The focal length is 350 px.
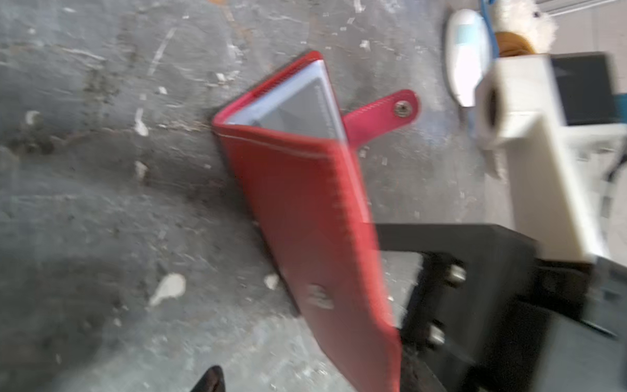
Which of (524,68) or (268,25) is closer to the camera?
(524,68)

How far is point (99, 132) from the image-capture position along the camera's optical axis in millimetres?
102

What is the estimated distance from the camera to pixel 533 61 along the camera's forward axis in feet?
0.456

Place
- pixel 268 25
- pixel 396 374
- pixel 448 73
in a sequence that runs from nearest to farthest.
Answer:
pixel 396 374
pixel 268 25
pixel 448 73

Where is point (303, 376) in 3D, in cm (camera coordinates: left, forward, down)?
(0.5, 17.9, 8.6)

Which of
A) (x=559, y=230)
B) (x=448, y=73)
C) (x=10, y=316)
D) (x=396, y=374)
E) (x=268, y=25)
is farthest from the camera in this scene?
(x=448, y=73)

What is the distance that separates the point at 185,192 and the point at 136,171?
0.018 metres

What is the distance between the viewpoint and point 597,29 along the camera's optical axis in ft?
2.127

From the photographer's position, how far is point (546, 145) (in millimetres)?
135

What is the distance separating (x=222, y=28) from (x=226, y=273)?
92 millimetres

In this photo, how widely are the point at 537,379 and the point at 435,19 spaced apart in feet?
1.257

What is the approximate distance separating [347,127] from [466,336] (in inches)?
5.13

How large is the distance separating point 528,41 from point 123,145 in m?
0.597

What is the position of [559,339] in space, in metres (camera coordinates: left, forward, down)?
(-0.067, 0.095, 0.037)

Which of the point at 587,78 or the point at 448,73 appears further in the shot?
the point at 448,73

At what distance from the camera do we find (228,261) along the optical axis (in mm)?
139

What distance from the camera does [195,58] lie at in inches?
5.11

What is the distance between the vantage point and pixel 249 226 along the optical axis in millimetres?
149

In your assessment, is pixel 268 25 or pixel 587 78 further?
pixel 268 25

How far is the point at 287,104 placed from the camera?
0.562 feet

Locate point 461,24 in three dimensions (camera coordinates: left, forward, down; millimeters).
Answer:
(-172, 401, -187)

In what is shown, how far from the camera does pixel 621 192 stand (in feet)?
1.907
